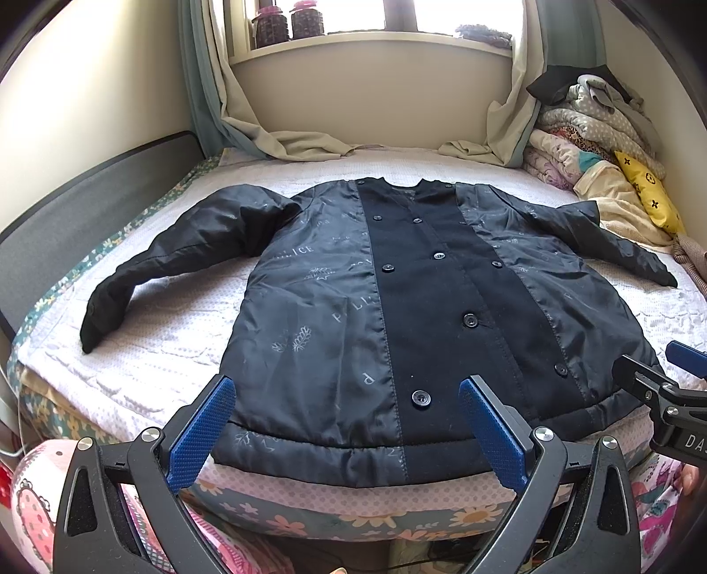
[INFO] estimated depth of the spot at x=205, y=209: 33.9cm
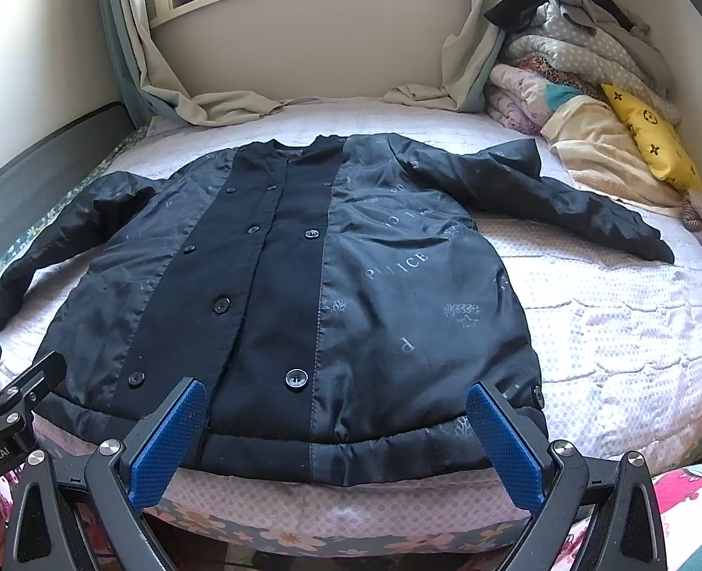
[INFO] estimated depth of the spot at x=147, y=335: 21.9cm
